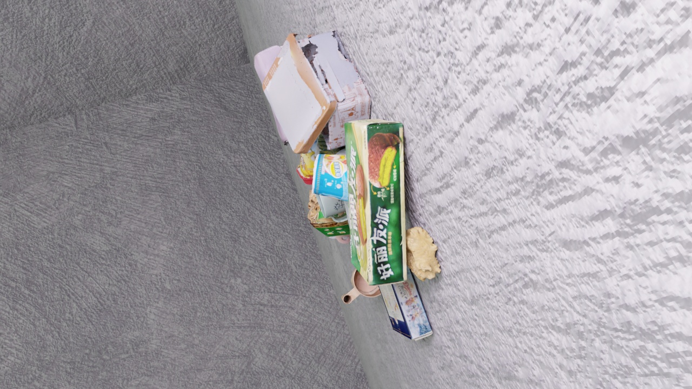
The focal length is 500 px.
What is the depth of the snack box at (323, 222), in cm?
121.6
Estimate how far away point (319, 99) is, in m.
0.795
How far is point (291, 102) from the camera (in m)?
1.008
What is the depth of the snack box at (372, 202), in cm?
75.6
